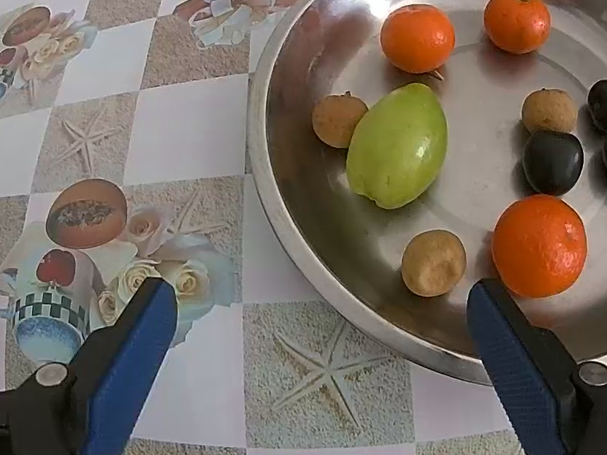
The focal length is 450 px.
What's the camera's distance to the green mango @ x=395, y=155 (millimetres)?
Approximately 168 millimetres.

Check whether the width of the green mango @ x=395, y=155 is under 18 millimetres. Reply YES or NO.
NO.

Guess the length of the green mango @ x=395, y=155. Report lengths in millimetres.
Approximately 52 millimetres.

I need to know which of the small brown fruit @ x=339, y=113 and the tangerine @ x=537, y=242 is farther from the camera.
The small brown fruit.

